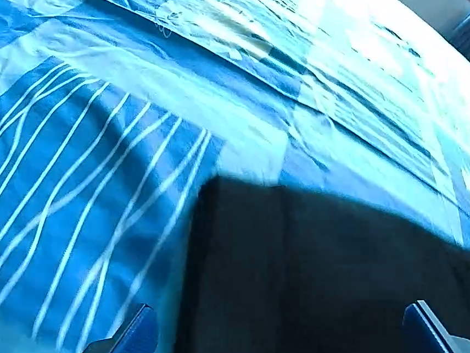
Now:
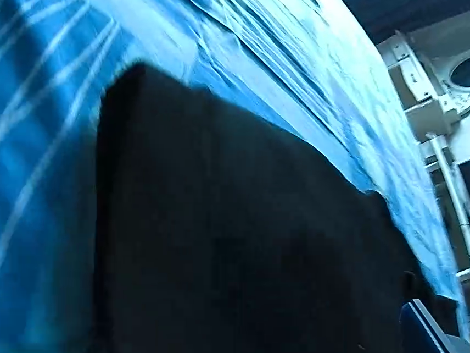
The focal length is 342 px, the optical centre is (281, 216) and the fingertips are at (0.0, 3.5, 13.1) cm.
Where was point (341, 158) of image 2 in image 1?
[451, 216]
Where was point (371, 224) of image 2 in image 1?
out of view
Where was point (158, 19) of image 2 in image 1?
[248, 117]
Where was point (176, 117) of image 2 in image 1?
[255, 215]
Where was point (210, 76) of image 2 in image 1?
[302, 162]
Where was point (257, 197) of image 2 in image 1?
[334, 274]
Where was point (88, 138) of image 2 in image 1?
[189, 233]
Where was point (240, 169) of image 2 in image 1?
[313, 248]
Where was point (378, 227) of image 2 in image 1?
out of view
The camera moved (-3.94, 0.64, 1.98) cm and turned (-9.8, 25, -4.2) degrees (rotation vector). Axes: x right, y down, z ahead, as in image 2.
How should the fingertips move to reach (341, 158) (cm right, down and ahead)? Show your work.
Same point in image 1: (451, 216)
Lens distortion: too large to triangulate
Depth ≈ 36.0 cm
Right of the camera ≈ 6.5 cm
Down from the camera ≈ -6.3 cm
From the fingertips = (right, down, depth) - fingertips = (6.5, -6.3, 36.0) - (0.0, 3.5, 13.1) = (6.5, -9.8, 22.9) cm
Between the fingers? no
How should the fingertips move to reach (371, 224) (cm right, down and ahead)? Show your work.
Same point in image 1: out of view, so can't triangulate
Depth ≈ 29.6 cm
Right of the camera ≈ 8.0 cm
Down from the camera ≈ 0.6 cm
From the fingertips = (right, down, depth) - fingertips = (8.0, 0.6, 29.6) - (0.0, 3.5, 13.1) = (8.0, -2.9, 16.5) cm
Between the fingers? no
